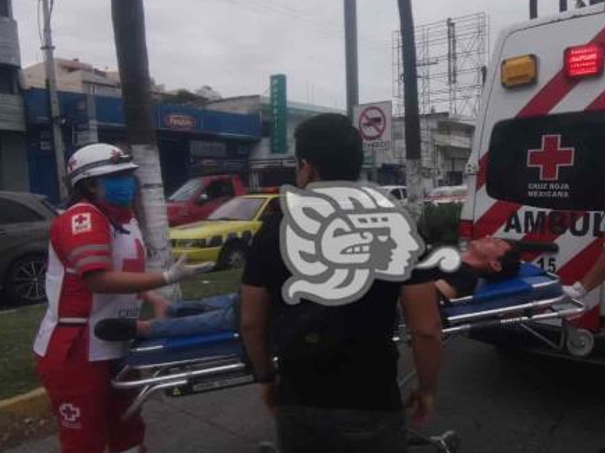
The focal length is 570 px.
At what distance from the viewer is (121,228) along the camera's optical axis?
2.48 metres

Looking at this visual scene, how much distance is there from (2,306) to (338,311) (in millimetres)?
6811

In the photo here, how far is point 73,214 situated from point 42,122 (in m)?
19.8

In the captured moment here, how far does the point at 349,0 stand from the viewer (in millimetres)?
9276

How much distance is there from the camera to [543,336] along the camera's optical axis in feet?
10.3

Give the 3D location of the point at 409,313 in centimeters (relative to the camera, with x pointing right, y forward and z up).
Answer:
(30, 153, -24)

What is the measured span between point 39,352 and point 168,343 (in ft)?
1.79

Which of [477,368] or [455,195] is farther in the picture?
[455,195]

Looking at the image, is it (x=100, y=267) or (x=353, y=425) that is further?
(x=100, y=267)

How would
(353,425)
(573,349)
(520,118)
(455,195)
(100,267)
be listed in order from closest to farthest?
(353,425), (100,267), (573,349), (520,118), (455,195)

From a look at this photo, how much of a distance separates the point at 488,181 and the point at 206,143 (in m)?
21.2

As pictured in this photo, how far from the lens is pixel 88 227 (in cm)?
226

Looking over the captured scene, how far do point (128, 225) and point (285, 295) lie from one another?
127 cm

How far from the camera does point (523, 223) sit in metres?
3.50

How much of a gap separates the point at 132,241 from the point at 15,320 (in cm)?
400

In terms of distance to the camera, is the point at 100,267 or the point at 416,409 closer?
the point at 416,409

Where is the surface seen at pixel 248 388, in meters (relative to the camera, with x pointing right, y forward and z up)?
(-0.39, 4.23, -1.20)

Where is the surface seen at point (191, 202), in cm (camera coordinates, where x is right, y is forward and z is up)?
(-230, 1237, 50)

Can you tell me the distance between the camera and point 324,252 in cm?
145

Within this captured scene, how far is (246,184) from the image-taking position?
74.1 ft

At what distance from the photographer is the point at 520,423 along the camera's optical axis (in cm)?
332

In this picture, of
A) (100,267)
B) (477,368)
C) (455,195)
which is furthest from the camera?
(455,195)

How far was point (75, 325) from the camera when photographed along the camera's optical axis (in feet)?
7.80
